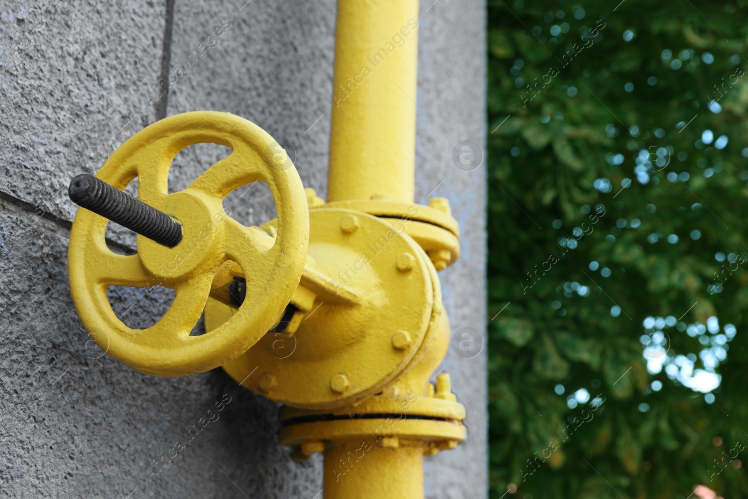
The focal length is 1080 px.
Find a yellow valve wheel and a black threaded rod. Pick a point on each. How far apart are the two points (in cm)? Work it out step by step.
Yellow valve wheel: pixel (194, 246), depth: about 77.2 cm
Black threaded rod: pixel (124, 210), depth: about 73.1 cm
Gap in the image plane: about 4.7 cm
Depth gap = 77.2 - 73.1 = 4.1 cm
Total distance = sqrt(gap in the image plane^2 + depth gap^2) = sqrt(4.7^2 + 4.1^2) = 6.2 cm
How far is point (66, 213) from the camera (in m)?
0.847
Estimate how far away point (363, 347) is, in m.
0.905
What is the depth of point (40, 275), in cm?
82.0
